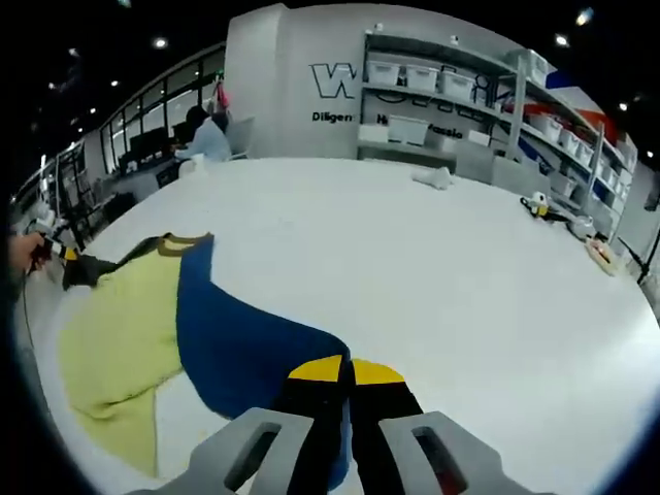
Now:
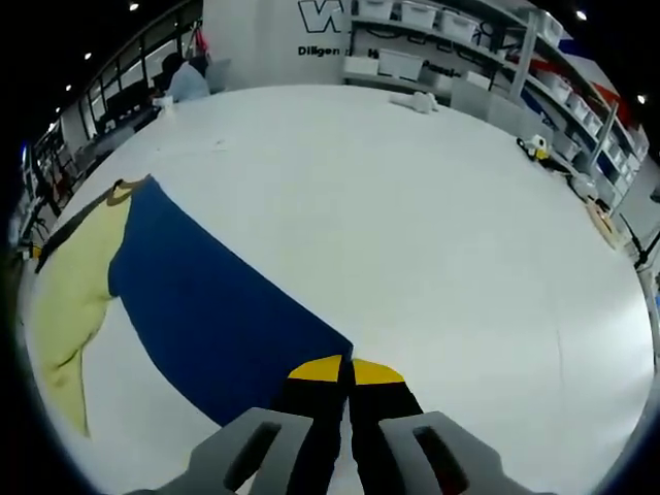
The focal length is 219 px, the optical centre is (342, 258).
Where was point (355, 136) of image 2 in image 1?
[397, 223]
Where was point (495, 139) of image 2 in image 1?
[501, 203]
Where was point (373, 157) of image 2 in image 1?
[417, 244]
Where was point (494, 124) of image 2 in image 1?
[498, 186]
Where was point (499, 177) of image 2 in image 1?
[510, 246]
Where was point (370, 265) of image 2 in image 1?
[435, 334]
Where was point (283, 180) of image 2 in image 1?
[354, 267]
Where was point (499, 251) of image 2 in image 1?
[516, 310]
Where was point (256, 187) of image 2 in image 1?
[332, 272]
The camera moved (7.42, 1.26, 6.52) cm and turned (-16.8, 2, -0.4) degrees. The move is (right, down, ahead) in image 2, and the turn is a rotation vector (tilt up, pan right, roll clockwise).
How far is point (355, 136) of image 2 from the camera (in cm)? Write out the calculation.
Match in image 1: (397, 223)
Lens distortion: too large to triangulate
Depth by eye ≈ 32.0 cm
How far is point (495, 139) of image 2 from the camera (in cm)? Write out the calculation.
Match in image 1: (501, 203)
Lens distortion: too large to triangulate
Depth by eye ≈ 47.5 cm
